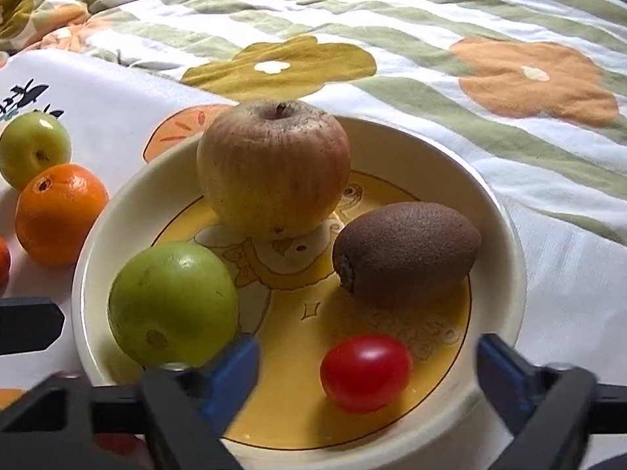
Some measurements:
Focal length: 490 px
Prompt: If objects were handed over in order from the top of the image to the bottom, which of the large yellowish apple at column 273, row 174 or the kiwi would be handed over last?
Response: the kiwi

Prompt: Which side of the green apple at column 172, row 302, right or left as the camera sees it, would you poke so that it slides farther from the large yellowish apple at column 273, row 174?
Response: right

Prompt: If a hand at the photo's centre retreats from the green apple at column 172, row 302, does it go right or left?
Response: right

